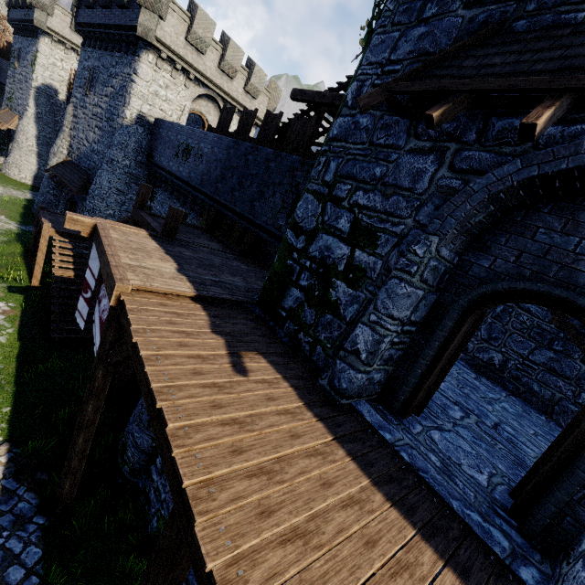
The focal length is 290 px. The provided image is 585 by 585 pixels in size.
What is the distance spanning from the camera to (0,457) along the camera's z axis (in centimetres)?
714

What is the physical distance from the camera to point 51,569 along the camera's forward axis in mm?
5797

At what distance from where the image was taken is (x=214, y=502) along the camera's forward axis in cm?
252

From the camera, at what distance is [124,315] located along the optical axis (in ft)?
16.0

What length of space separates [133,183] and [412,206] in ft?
66.2

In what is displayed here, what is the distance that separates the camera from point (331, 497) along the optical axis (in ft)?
10.0

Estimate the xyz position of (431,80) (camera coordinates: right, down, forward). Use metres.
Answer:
(1.86, -2.82, 3.89)

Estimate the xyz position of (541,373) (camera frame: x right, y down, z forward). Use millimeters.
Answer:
(7810, 2537, 9172)

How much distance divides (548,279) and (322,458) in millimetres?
3740

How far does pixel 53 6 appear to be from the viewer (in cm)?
2614

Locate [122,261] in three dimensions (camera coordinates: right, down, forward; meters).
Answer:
(-3.45, -0.62, 5.93)

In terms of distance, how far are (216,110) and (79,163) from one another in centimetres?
1079

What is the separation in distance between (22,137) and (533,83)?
41.3 meters

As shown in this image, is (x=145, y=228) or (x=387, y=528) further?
(x=145, y=228)

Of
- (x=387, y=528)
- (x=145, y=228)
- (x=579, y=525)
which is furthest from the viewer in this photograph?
(x=145, y=228)

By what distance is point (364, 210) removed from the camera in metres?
5.17

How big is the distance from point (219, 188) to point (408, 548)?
12916 mm

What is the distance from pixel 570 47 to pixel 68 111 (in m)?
30.3

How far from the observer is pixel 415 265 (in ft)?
13.6

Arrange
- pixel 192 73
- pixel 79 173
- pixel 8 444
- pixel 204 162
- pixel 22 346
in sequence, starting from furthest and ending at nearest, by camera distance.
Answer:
pixel 79 173
pixel 192 73
pixel 204 162
pixel 22 346
pixel 8 444

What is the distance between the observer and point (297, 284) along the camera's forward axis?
242 inches

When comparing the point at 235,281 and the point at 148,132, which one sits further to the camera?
the point at 148,132

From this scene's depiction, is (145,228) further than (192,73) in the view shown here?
No
